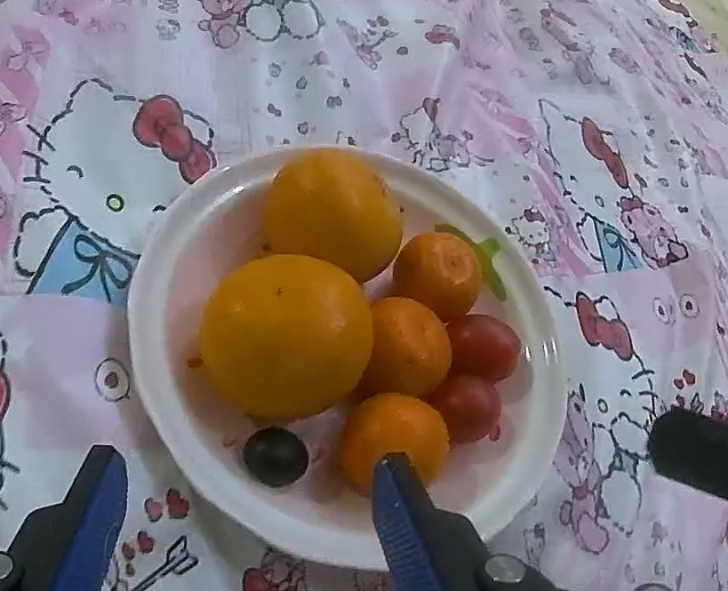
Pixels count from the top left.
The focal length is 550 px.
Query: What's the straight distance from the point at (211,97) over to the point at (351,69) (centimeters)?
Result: 10 cm
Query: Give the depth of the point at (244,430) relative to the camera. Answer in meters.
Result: 0.21 m
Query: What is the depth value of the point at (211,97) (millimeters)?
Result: 277 mm
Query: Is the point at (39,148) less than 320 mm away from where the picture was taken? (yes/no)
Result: yes
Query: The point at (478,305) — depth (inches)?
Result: 11 in
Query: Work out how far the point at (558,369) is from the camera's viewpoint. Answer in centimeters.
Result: 25 cm
